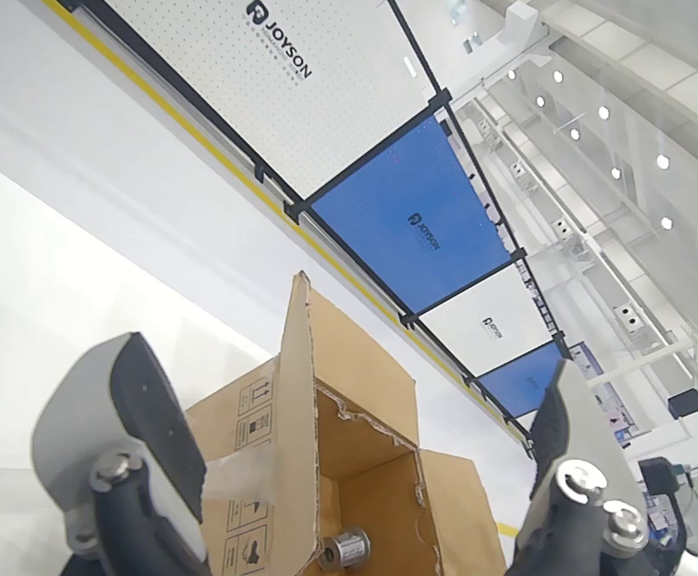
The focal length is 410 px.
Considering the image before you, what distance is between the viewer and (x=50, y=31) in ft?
5.57

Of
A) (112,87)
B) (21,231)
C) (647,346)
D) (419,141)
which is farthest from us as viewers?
(647,346)

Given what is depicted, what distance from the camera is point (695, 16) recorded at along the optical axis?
4.95 metres

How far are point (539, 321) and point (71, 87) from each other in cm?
352.0

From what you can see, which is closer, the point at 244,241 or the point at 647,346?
the point at 244,241

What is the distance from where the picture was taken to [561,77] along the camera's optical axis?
716.9 centimetres

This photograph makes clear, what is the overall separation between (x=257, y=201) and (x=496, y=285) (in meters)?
1.96

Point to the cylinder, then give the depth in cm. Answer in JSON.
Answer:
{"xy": [347, 551], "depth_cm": 51.0}

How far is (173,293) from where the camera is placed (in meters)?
0.59

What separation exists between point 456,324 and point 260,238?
2.00m

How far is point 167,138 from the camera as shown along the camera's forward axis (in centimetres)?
200.0

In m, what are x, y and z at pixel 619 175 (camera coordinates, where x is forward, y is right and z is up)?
(6.775, 4.389, 1.839)

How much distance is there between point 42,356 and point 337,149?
2.29m

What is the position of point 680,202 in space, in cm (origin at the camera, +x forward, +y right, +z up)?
(584.7, 475.5, 124.3)

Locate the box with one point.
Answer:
(294,440)

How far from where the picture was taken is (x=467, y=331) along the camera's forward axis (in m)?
3.61

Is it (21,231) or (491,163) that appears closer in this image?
(21,231)

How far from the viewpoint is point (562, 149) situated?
7.40 m

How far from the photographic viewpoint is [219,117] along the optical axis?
2.32 meters
